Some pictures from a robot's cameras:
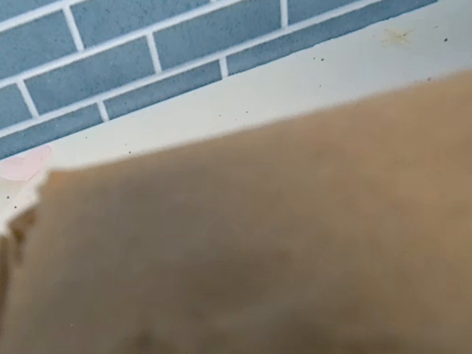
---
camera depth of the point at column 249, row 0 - 18.1 inches.
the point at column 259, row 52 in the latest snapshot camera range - 19.2 inches.
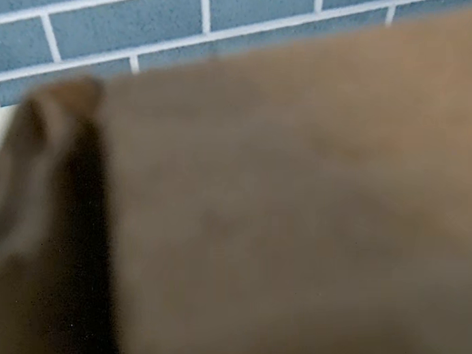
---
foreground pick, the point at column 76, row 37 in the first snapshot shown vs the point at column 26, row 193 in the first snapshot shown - The point at column 26, row 193 in the first snapshot shown.
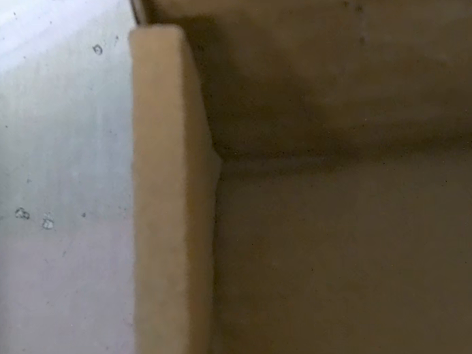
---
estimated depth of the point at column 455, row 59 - 3.6 inches.
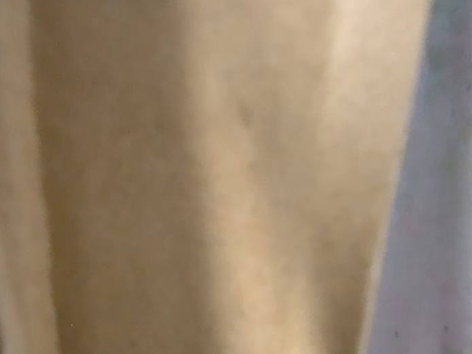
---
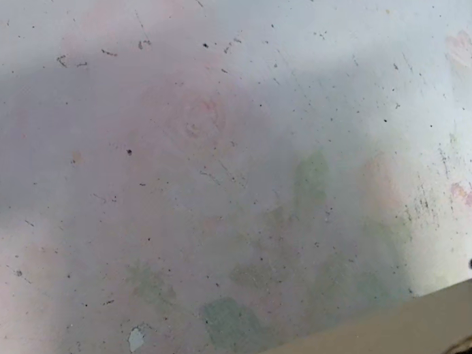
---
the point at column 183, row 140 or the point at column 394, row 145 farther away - The point at column 394, row 145.
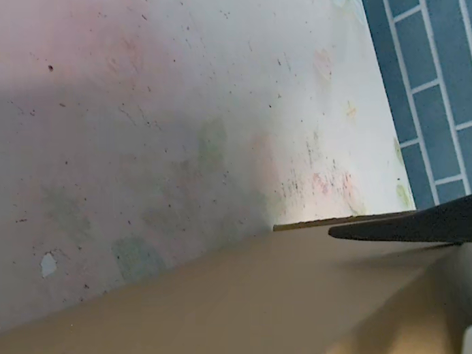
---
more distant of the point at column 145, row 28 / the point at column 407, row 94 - The point at column 407, row 94.
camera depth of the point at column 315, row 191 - 18.6 inches.
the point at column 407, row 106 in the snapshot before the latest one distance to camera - 16.7 inches.
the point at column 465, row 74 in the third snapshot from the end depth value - 7.0 inches.
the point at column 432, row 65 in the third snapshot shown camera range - 3.6 inches.
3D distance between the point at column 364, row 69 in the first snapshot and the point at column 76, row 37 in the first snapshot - 9.8 inches.
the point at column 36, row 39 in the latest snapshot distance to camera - 10.4 inches.
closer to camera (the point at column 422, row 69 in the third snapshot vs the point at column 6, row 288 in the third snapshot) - The point at column 422, row 69 in the third snapshot.
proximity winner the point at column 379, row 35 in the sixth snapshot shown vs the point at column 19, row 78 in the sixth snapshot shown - The point at column 19, row 78 in the sixth snapshot shown.
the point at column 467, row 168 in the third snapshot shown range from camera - 4.2 inches.
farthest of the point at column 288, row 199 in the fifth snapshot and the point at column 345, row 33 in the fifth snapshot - The point at column 345, row 33 in the fifth snapshot.
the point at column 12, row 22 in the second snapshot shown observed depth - 14.4 inches.
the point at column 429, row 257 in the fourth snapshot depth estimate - 7.0 inches.
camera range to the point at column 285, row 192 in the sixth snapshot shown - 16.9 inches.
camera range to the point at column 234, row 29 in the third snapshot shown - 3.3 inches.
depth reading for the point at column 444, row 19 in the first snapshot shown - 17.7 inches.
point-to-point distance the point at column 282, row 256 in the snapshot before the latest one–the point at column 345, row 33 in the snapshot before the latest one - 7.4 inches.
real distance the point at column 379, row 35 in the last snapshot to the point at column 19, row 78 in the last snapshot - 23.3 inches.
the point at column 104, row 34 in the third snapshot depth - 5.3 inches.
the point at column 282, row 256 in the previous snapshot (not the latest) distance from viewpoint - 12.5 inches.
